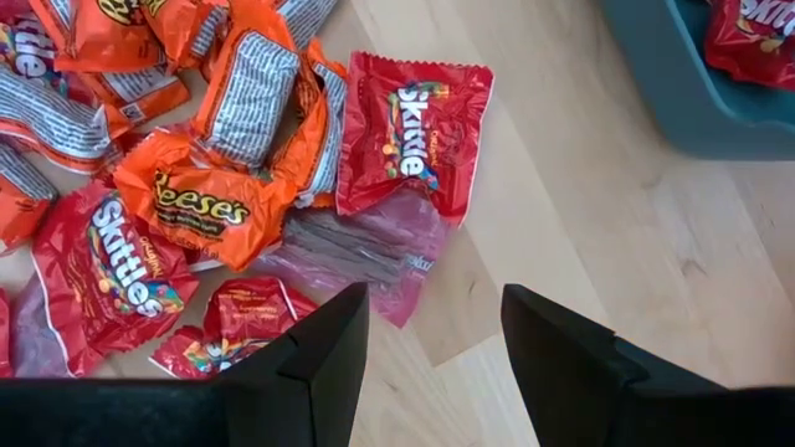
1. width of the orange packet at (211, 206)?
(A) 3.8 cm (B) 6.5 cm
(A)
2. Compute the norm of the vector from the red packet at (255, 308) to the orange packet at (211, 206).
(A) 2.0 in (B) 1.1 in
(A)
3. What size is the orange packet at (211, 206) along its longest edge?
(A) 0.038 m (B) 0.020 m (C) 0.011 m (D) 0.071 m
(D)
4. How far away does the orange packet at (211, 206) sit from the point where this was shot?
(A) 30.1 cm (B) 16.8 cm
(B)
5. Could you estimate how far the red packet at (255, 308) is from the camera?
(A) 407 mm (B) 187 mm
(B)
